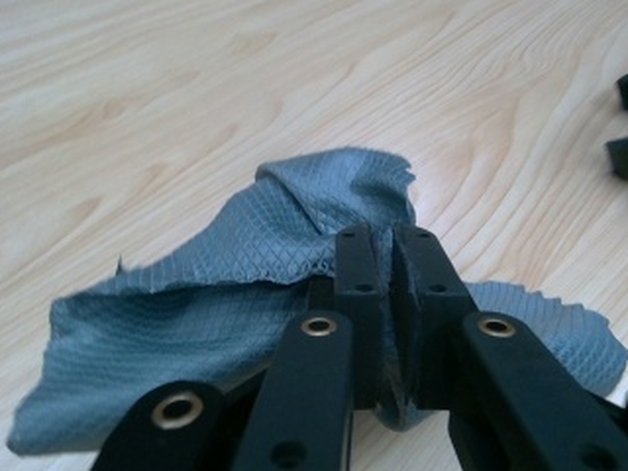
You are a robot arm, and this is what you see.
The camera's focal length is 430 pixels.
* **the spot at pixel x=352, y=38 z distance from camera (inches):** 12
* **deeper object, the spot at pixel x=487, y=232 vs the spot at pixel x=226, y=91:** spot at pixel x=226, y=91
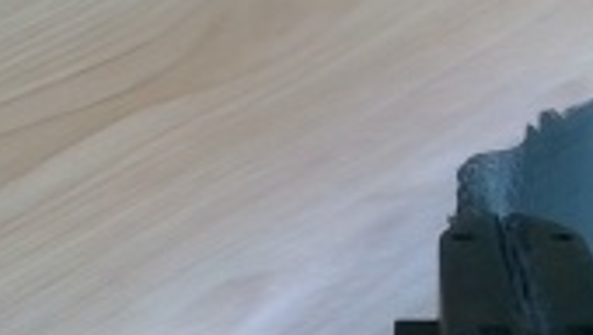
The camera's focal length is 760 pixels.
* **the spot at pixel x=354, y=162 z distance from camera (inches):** 7
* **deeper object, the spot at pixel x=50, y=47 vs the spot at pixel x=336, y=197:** spot at pixel x=50, y=47
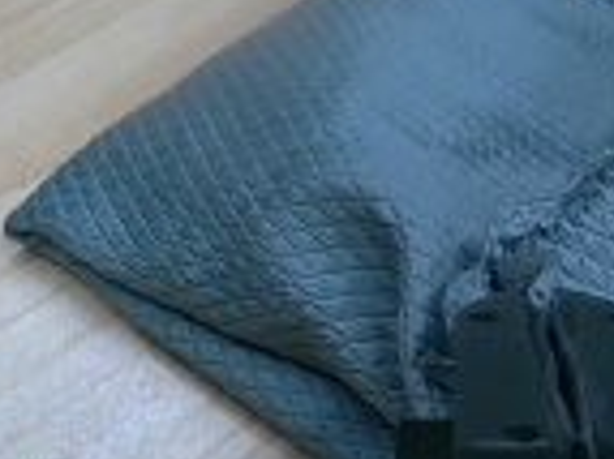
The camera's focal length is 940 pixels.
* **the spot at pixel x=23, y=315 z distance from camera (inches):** 6
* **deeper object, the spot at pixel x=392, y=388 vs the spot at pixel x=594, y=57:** spot at pixel x=594, y=57
